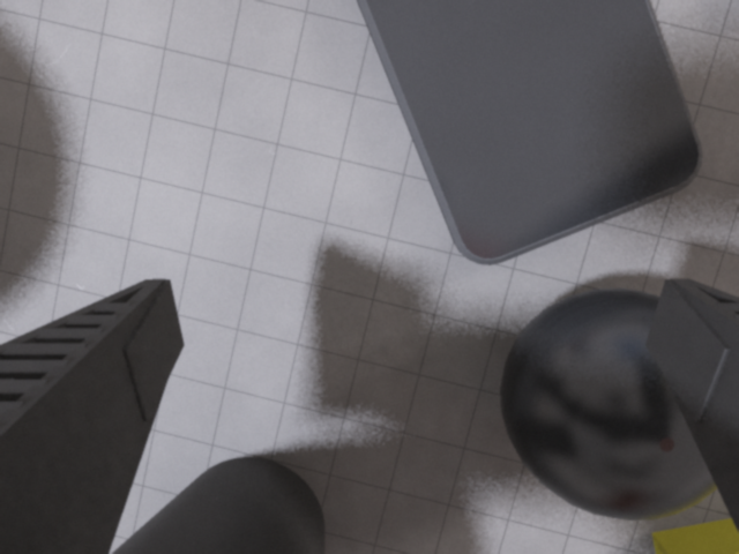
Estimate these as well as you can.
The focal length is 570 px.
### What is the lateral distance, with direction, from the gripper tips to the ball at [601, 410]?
right by 1.6 inches

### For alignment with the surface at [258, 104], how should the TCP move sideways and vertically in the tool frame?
left by 1.7 inches; up by 0.9 inches

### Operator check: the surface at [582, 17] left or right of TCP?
right

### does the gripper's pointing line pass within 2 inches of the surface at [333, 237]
yes

